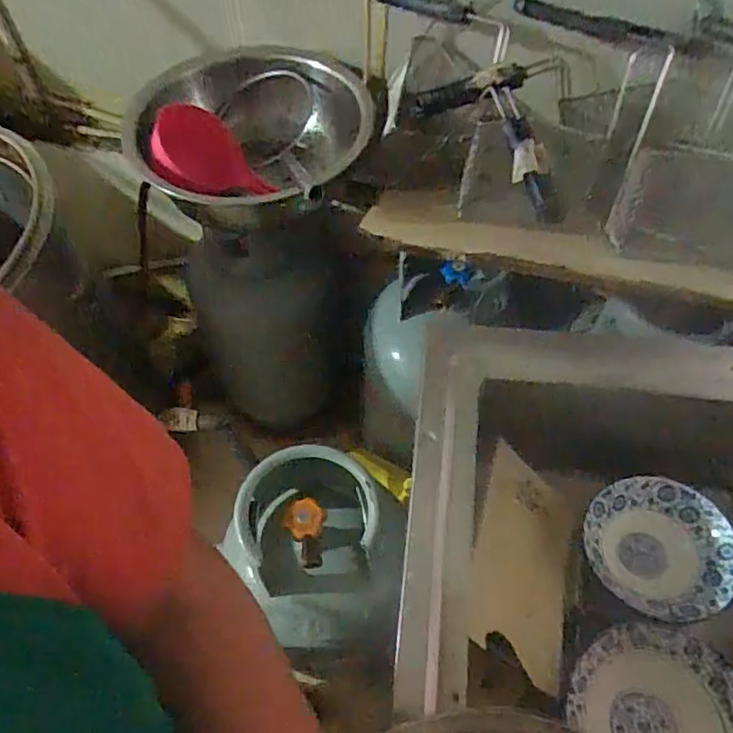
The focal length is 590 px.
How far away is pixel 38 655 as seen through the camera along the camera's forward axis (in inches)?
7.35

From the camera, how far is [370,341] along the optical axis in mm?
1136

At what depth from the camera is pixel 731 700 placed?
68.2cm

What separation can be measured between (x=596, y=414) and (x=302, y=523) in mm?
417

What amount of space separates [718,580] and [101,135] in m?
1.41

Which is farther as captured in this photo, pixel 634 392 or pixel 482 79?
pixel 482 79

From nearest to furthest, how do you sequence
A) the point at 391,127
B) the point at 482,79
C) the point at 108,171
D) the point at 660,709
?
the point at 660,709 < the point at 482,79 < the point at 391,127 < the point at 108,171

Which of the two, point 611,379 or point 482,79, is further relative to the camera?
point 482,79

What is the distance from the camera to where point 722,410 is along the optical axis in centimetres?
74.5

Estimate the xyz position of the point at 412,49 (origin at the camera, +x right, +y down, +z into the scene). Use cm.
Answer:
(7.3, -52.5, 106.4)

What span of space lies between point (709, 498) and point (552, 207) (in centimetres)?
54.4

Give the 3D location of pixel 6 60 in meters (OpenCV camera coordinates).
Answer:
(-0.785, -0.657, 1.319)

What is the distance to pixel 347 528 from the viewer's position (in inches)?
32.96

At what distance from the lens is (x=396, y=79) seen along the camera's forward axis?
101.0cm

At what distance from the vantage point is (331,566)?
0.81m

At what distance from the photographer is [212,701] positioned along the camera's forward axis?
31.8 centimetres

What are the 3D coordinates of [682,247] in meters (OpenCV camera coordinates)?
(0.467, -0.171, 0.928)

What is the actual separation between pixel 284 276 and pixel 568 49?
56.7 cm

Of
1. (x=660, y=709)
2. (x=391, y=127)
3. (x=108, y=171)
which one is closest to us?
(x=660, y=709)

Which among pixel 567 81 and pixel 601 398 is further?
pixel 567 81

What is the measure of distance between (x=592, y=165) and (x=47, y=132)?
1194mm

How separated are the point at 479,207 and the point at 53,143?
1.02 meters

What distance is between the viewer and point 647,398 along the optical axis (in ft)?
2.50
